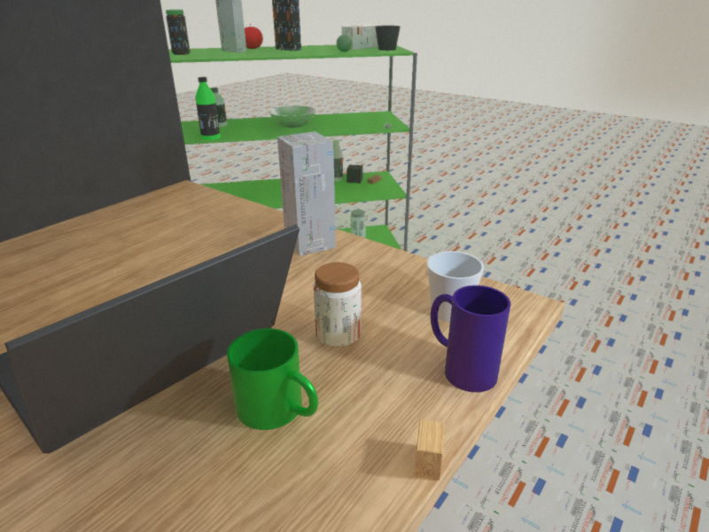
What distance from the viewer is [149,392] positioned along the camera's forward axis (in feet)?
1.961

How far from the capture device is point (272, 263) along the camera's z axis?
603mm

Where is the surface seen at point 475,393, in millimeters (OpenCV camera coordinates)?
(146, 153, 612)

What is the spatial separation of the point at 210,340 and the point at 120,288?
0.291m

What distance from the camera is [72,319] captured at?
1.418 feet

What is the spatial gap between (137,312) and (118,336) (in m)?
0.031

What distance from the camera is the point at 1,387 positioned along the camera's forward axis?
1.995 feet

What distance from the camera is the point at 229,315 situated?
0.611 meters

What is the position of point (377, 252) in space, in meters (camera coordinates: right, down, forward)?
(0.041, -0.025, 0.928)

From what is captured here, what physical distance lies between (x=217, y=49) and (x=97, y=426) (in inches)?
66.13

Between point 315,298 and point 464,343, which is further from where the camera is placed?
point 315,298

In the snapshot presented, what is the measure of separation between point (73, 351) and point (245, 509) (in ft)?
0.706

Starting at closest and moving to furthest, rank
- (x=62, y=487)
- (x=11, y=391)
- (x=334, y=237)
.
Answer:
1. (x=62, y=487)
2. (x=11, y=391)
3. (x=334, y=237)

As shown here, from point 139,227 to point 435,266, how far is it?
62.2 cm

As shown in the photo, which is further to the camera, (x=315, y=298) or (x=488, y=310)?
(x=315, y=298)

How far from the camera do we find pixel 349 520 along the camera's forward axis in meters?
0.469

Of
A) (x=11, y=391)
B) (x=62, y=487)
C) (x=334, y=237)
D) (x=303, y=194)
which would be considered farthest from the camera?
(x=334, y=237)

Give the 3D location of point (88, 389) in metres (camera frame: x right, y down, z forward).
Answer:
(-0.267, 0.124, 0.509)

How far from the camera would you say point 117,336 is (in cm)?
48.6

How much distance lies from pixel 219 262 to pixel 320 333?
20.9cm

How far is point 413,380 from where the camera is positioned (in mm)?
631

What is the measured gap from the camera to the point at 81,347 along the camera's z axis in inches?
18.10

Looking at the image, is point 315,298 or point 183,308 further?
point 315,298
